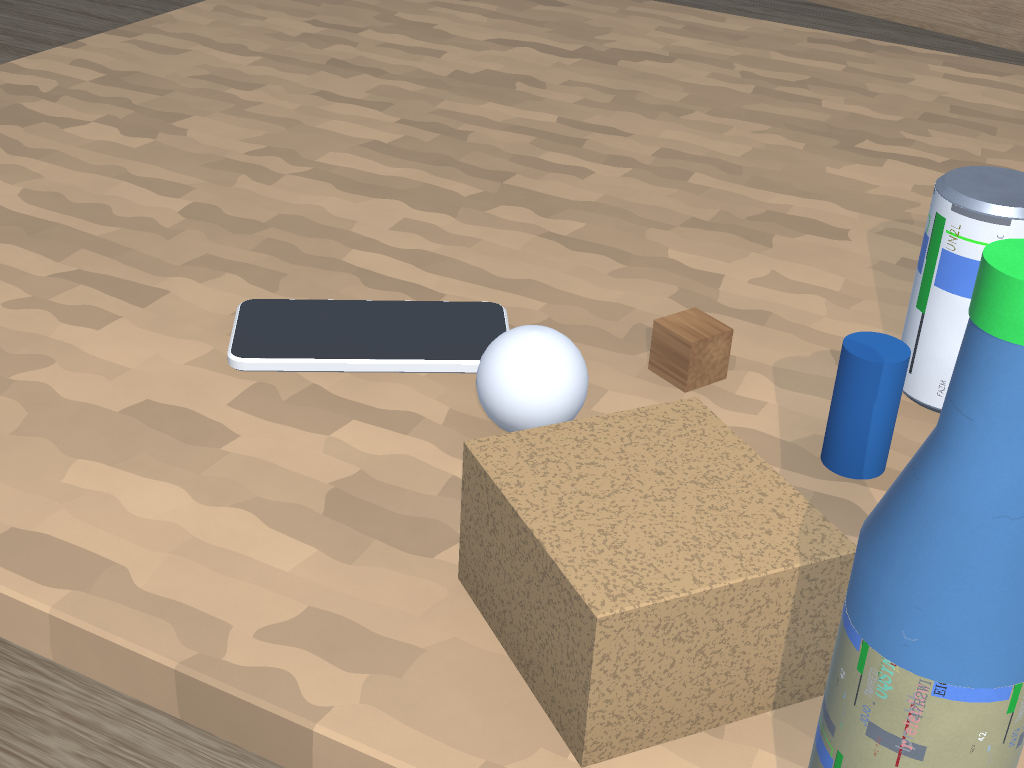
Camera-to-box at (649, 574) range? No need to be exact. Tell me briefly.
Its depth is about 489 millimetres.

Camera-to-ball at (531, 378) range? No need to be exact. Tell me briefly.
Its depth is about 665 millimetres.

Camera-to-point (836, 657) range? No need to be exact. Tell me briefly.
Its depth is about 416 millimetres.

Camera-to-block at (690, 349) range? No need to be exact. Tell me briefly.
Its depth is about 736 millimetres.

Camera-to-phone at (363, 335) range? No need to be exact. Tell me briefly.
Its depth is about 770 millimetres.

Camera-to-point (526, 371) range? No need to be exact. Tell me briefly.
Its depth is about 666 millimetres.

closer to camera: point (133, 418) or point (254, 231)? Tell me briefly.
Should be point (133, 418).

